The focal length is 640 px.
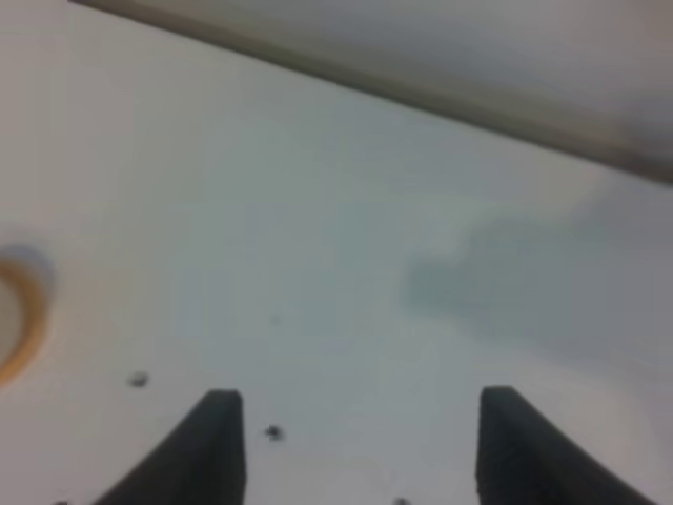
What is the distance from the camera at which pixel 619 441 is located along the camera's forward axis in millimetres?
323

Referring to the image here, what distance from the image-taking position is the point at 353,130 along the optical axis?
36.4 centimetres

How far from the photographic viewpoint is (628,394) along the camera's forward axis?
1.078ft

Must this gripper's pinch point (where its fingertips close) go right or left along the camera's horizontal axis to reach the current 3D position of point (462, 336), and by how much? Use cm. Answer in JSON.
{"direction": "right", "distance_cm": 6.2}

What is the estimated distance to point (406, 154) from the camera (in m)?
0.36

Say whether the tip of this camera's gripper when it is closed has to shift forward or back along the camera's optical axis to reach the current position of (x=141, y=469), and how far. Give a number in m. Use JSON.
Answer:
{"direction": "back", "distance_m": 0.032}

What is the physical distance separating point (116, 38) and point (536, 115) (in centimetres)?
26.3

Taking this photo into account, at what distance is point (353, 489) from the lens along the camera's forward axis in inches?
12.55

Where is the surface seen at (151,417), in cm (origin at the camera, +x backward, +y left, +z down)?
(-32.9, 9.5, 8.3)

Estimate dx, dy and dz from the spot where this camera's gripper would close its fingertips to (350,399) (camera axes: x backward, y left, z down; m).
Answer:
(-0.208, -0.003, 0.044)

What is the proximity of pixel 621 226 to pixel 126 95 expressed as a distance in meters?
0.29

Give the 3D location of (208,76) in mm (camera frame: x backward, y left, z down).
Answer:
(-377, 76, -104)

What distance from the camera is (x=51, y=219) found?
0.36 m

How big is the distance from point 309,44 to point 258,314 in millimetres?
176

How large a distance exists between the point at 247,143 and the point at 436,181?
0.358ft

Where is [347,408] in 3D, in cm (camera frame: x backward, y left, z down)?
(-32.7, -0.4, 7.9)

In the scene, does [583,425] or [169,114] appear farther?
[169,114]

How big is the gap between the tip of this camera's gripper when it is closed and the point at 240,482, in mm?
23

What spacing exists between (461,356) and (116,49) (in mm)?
267

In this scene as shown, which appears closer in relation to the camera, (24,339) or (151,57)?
(24,339)

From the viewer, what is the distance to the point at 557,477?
8.5 centimetres

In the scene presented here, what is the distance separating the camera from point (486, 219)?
13.75 inches

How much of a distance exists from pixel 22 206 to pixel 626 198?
33.3 cm

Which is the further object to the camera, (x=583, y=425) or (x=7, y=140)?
(x=7, y=140)

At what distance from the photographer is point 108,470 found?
32.3 centimetres
